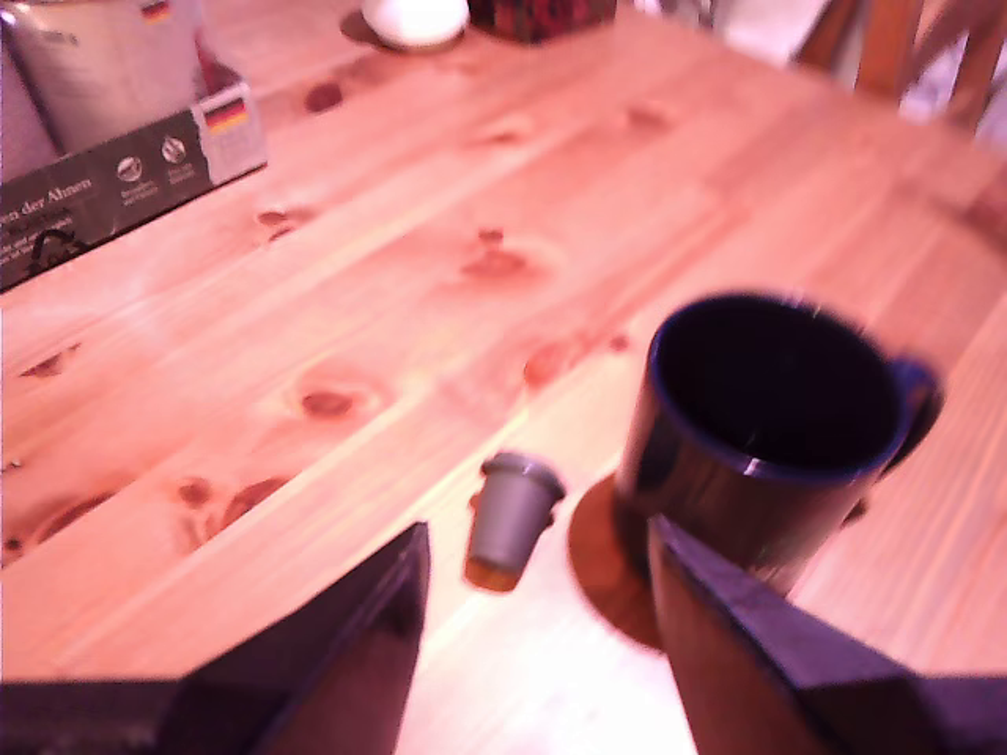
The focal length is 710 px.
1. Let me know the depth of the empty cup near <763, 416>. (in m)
0.288 meters
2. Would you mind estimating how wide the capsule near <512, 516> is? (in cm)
2.9 centimeters
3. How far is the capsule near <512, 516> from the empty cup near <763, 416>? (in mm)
109 millimeters
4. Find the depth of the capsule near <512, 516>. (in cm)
27.2 centimeters
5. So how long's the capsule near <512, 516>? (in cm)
5.3 centimeters
